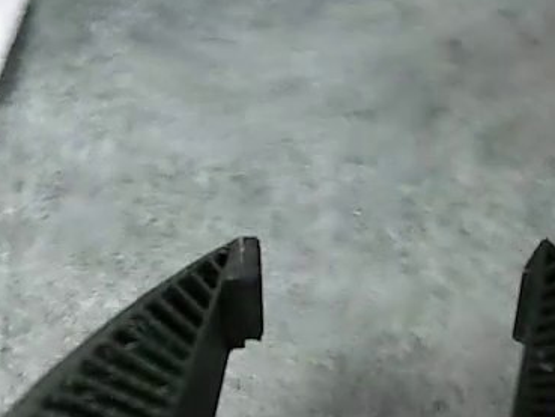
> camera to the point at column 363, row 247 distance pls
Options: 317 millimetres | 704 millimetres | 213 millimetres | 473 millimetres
213 millimetres
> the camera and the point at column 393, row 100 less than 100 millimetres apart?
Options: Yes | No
No
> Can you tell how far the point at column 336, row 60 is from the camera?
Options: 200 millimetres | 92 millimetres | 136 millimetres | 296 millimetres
200 millimetres
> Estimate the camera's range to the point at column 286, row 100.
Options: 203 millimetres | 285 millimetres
203 millimetres
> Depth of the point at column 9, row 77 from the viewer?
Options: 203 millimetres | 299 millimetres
203 millimetres
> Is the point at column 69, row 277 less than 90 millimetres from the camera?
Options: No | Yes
No
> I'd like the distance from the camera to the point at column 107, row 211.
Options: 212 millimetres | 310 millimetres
212 millimetres
